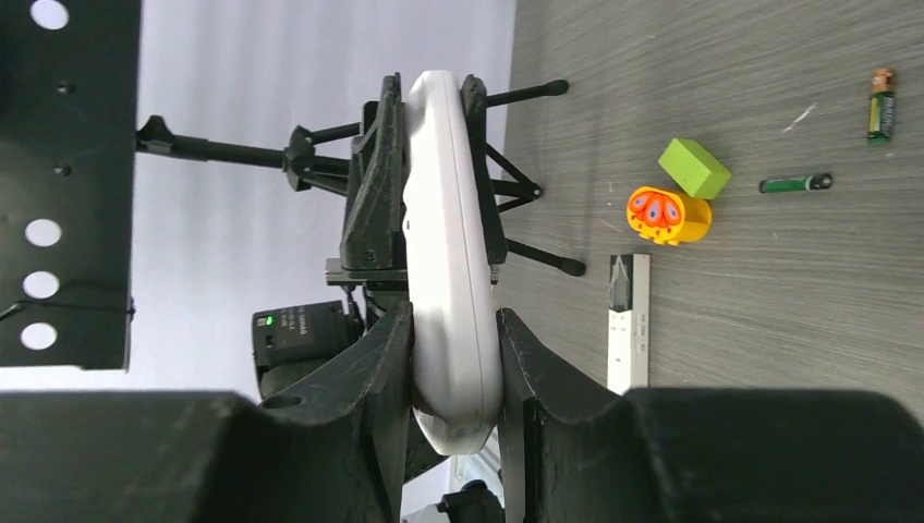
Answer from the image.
Query: Is the green block still farther away than 0.3 metres along the line the tool tip is pointing?
Result: No
Query: Camera view: the orange toy left or right of the gripper?
Result: Right
Query: Side of the green block with respect to the end effector: left or right?
Result: Right
Query: Determine the axial distance between the fingertips and the orange toy. Report lengths in metres.
Result: Around 0.19 metres
